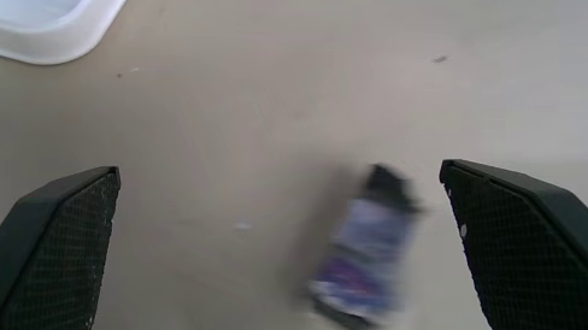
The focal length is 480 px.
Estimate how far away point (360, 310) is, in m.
0.12
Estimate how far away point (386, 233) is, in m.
0.14
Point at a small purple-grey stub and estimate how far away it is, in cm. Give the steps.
Pixel: (363, 248)
Edge pixels: (334, 232), (400, 265)
Size in pixels = √((400 − 334)² + (265 − 232)²) = 74 px
Physical size ≈ 2.0 cm
Distance = focal length × physical size / size in pixels = 480 × 2.0 / 74 = 13.0 cm
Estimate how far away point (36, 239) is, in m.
0.07
